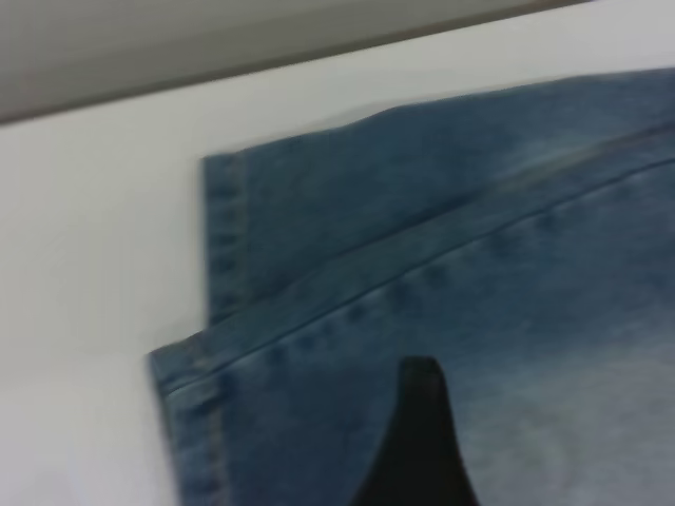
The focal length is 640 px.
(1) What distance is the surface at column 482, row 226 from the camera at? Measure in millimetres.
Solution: 284 mm.
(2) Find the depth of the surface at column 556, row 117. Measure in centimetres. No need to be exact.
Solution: 31 cm.
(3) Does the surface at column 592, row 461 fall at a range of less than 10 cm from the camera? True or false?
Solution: False.
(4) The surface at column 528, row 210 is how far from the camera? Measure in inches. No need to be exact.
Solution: 11 in.
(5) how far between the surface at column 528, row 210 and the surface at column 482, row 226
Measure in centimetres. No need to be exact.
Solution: 2 cm.
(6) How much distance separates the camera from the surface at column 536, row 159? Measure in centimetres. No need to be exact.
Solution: 30 cm.
